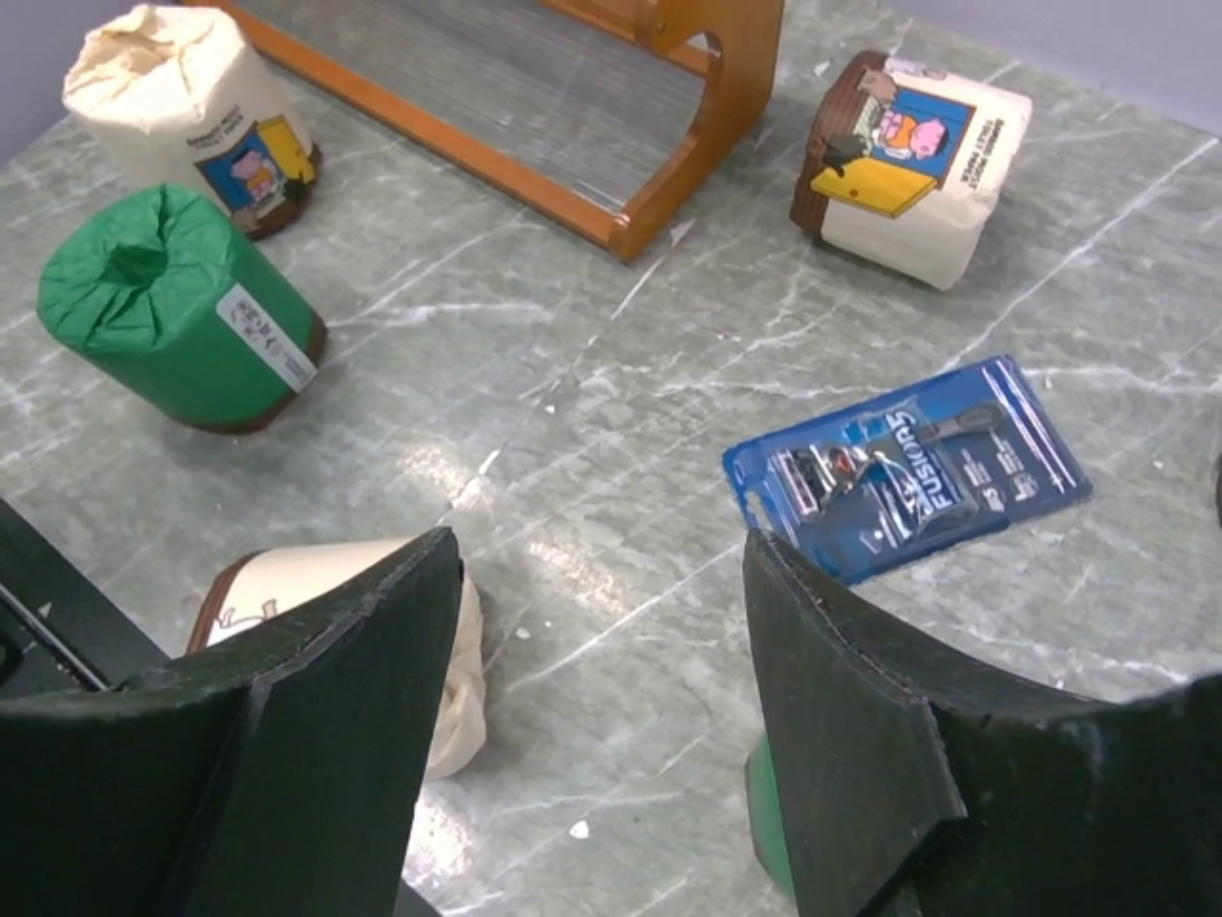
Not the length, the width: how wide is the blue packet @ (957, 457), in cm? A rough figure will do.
The blue packet @ (957, 457): about 10 cm.

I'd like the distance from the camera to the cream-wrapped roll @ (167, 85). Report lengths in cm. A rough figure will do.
Approximately 46 cm.

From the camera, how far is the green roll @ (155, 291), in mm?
About 403 mm.

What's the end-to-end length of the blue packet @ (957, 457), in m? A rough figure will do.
0.19 m or so.

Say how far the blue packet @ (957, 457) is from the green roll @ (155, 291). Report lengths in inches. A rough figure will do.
That's roughly 18 in.

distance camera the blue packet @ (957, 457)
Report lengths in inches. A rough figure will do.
Close to 18 in.

